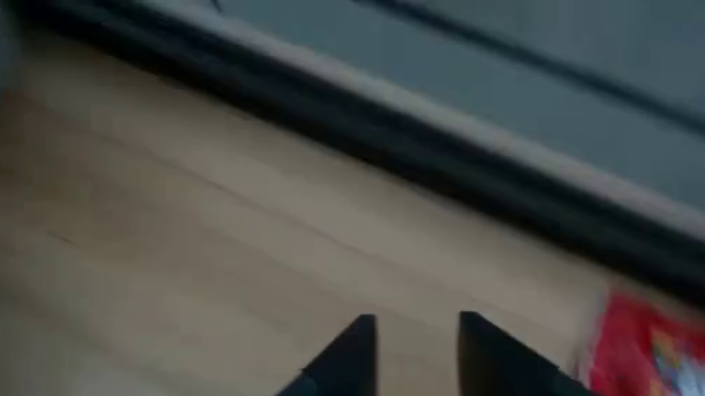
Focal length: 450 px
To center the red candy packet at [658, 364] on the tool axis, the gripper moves 91 mm right and 34 mm down.
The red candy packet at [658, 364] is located 103 mm from the end effector's fingertips.
